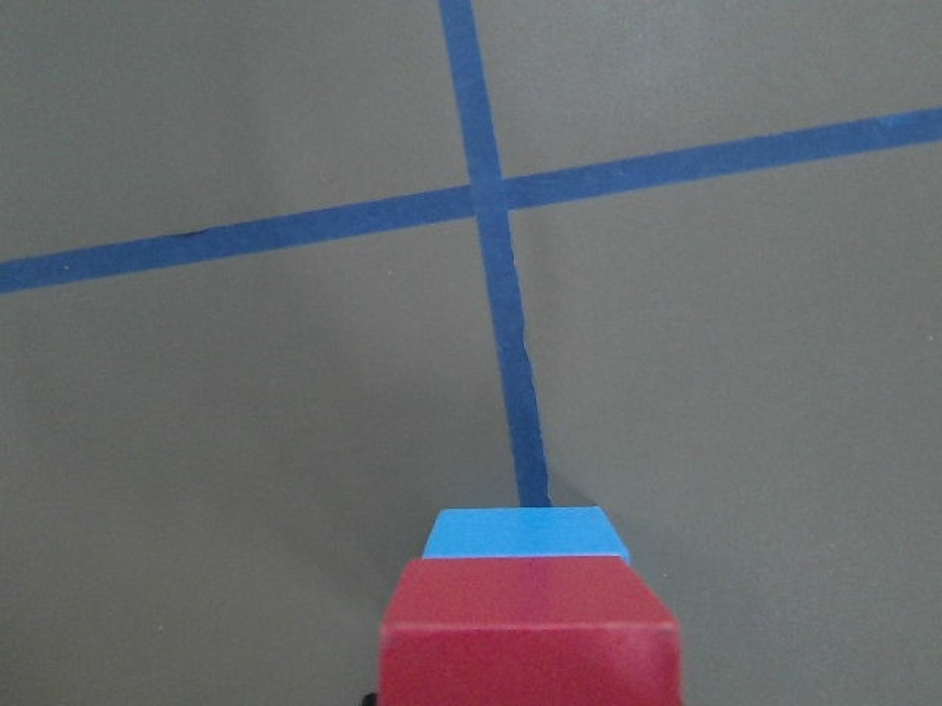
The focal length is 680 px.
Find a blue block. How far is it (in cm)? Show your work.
Position in the image: (540, 536)
Edges: (432, 531), (617, 535)
Size in the image = sqrt((617 - 432)^2 + (535 - 531)^2) = 185 px
Physical size ≈ 5.0 cm
Depth = focal length * physical size / size in the image = 680 * 5.0 / 185 = 18.4 cm
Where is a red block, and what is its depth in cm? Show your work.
Position in the image: (561, 631)
Edges: (381, 630), (679, 630)
Size in the image = 679 - 381 = 298 px
Physical size ≈ 5.2 cm
Depth = focal length * physical size / size in the image = 680 * 5.2 / 298 = 11.9 cm
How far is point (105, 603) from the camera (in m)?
0.22
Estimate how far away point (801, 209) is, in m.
0.21
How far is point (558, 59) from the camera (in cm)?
21.3
